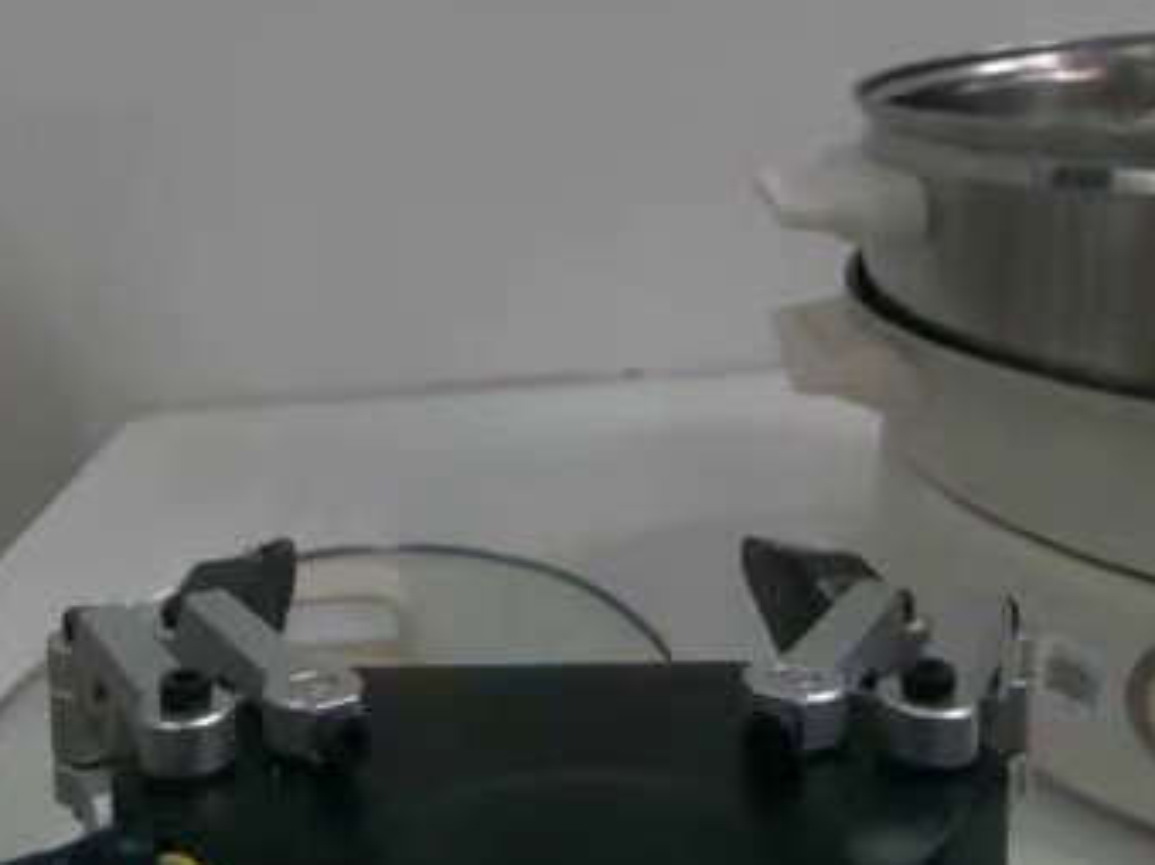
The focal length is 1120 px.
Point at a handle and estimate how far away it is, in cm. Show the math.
Position in the image: (843, 195)
Edge pixels: (761, 194), (925, 194)
Size in pixels = 925 − 761 = 164 px
Real size ≈ 5.2 cm
Depth = focal length × real size ÷ size in pixels = 1120 × 5.2 ÷ 164 = 35.5 cm
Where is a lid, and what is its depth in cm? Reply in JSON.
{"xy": [396, 604], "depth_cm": 40.4}
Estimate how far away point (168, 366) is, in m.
0.790
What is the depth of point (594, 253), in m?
0.747
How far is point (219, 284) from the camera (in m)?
0.771
